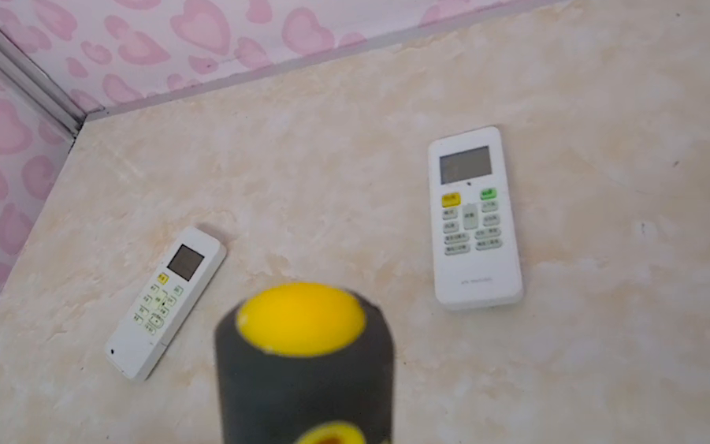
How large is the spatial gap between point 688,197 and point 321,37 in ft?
1.25

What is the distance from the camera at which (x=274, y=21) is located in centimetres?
57.4

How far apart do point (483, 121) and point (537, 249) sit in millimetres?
117

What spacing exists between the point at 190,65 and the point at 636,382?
56.1 centimetres

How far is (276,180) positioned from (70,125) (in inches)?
17.36

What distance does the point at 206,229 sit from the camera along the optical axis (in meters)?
0.50

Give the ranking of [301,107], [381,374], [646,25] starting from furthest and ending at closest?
[301,107]
[646,25]
[381,374]

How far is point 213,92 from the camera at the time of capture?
2.011 ft

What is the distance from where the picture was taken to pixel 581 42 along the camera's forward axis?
1.435ft

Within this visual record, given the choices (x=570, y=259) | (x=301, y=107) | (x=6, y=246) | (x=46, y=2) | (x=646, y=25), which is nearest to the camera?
(x=570, y=259)

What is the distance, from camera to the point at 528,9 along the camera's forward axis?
0.48 meters

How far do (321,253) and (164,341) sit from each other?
151 mm

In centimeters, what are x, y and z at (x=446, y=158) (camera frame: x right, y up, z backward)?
(6.7, 4.6, -41.0)

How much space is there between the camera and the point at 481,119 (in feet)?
1.44

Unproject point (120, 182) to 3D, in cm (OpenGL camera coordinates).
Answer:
(-27.8, 4.4, -59.8)

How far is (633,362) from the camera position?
0.31 metres

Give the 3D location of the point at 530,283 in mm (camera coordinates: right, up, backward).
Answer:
(111, -37, -356)

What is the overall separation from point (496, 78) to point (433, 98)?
0.05 meters

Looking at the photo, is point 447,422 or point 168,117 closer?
point 447,422

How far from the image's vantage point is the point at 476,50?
0.48m

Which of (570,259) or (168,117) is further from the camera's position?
(168,117)

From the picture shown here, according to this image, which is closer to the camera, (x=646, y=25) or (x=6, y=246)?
(x=646, y=25)

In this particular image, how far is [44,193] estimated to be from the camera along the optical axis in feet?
2.38
